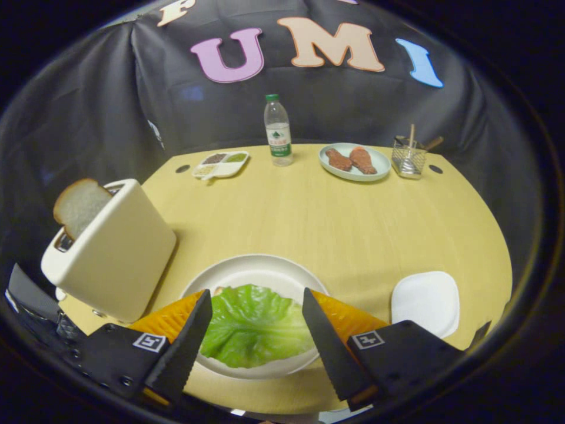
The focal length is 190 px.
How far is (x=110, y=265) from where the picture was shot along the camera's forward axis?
16.6 centimetres

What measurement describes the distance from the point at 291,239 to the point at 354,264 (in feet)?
0.387

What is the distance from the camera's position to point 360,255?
29.1cm

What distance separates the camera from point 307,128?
72.1 centimetres

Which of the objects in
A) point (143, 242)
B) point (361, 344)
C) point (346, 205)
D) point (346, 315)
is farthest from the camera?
point (346, 205)

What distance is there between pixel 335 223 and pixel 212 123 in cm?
71.5

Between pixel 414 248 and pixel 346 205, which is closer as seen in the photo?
pixel 414 248

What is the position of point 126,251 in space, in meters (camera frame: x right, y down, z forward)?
(-0.215, 0.062, 0.198)

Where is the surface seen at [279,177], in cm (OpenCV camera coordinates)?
(-0.6, -10.5, 50.7)

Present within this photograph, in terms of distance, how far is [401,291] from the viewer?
225 millimetres

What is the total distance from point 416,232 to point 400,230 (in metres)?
0.039

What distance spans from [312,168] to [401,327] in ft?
1.702

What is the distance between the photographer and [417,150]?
426mm

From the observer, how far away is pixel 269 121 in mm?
454

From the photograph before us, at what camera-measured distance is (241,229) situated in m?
0.355

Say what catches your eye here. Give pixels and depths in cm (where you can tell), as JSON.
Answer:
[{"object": "plate", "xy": [256, 268], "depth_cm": 27.3}, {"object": "bread slice", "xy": [78, 206]}, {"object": "toaster", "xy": [115, 252], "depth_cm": 17.8}, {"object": "leafy greens", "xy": [254, 327]}]

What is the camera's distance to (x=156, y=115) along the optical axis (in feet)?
2.151

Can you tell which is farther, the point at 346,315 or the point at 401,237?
the point at 401,237
